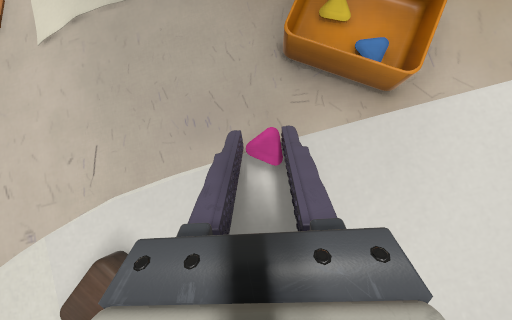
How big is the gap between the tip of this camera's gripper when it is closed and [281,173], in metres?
0.061

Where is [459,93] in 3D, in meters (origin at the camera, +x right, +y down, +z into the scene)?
(0.213, -0.070, 0.207)

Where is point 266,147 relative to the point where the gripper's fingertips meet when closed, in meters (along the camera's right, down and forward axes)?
(0.004, 0.008, 0.007)

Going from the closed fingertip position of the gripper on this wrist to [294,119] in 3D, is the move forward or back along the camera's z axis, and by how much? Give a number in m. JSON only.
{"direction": "forward", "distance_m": 0.053}

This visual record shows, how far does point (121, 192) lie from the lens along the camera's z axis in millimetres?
229

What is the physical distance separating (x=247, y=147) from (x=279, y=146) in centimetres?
2.8

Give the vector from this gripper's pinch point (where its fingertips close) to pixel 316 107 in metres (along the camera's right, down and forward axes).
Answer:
(0.062, -0.039, 0.052)

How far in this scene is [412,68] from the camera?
0.605 feet

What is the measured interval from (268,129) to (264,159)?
0.027 metres

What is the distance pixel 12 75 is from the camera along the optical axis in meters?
0.259

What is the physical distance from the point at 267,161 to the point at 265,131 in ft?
0.088

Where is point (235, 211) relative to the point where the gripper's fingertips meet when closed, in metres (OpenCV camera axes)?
(-0.027, 0.075, 0.047)

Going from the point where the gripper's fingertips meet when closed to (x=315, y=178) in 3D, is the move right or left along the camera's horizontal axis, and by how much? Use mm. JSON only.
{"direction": "right", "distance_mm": 25}

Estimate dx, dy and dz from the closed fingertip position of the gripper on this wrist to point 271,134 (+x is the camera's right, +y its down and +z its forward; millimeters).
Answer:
(9, -3, 8)

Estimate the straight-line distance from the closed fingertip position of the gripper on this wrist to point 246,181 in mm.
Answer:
67

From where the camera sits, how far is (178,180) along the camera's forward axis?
22.3 cm

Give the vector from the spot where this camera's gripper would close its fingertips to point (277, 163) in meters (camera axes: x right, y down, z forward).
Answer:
(0.014, 0.022, 0.008)

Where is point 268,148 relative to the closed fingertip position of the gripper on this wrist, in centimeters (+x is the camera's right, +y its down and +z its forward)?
(0.6, 0.9, 0.7)

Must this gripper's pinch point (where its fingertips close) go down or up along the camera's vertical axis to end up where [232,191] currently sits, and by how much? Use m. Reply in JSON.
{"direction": "down", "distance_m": 0.037}

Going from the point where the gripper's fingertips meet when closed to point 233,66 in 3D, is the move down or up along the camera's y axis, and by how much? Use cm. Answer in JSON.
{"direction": "up", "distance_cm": 9.1}
